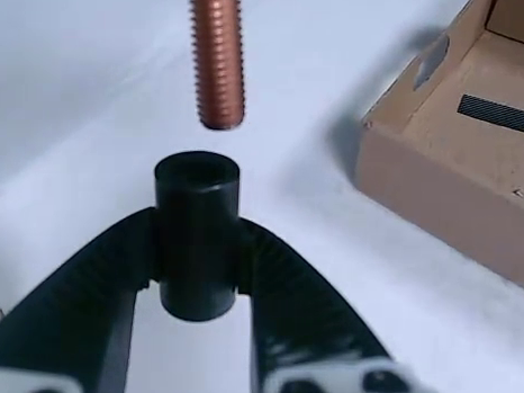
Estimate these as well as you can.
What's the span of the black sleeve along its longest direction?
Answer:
5cm
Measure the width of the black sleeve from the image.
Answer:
2cm
